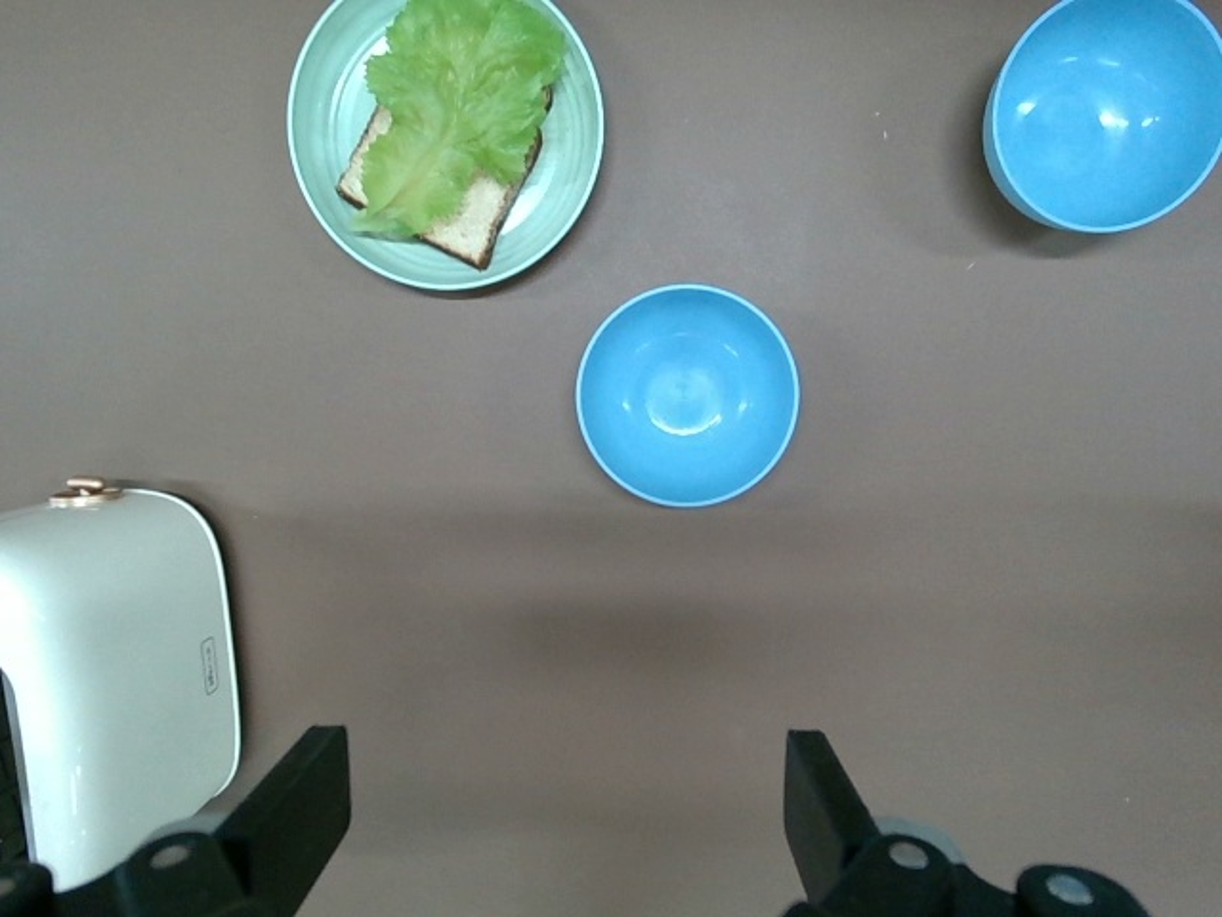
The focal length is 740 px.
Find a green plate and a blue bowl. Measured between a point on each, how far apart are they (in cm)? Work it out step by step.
Green plate: at (329, 96), depth ≈ 47.2 cm
Blue bowl: at (690, 373), depth ≈ 49.1 cm
Difference across the image ≈ 29.2 cm
Depth difference = 49.1 − 47.2 = 1.9 cm
Total distance = √(difference across the image² + depth difference²) = √(29.2² + 1.9²) = 29.3 cm
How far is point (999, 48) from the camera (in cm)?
46.5
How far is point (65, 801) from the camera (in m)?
0.39
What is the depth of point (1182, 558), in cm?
50.5
